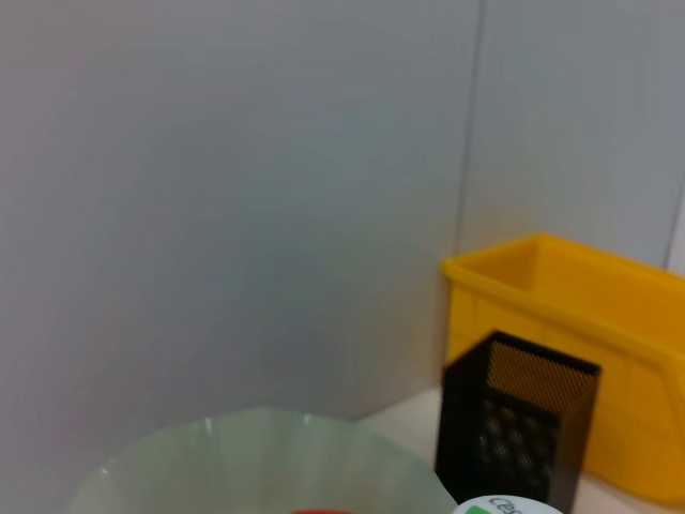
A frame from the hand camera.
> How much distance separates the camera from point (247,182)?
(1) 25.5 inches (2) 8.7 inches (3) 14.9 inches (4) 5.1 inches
3
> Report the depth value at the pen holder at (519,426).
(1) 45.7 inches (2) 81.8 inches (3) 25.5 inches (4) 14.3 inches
4
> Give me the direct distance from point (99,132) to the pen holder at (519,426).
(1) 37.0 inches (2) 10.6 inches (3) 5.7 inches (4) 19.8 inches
2
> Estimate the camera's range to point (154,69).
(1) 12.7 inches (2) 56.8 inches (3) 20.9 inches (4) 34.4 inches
1
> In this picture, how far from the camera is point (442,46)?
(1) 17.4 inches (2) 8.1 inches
1
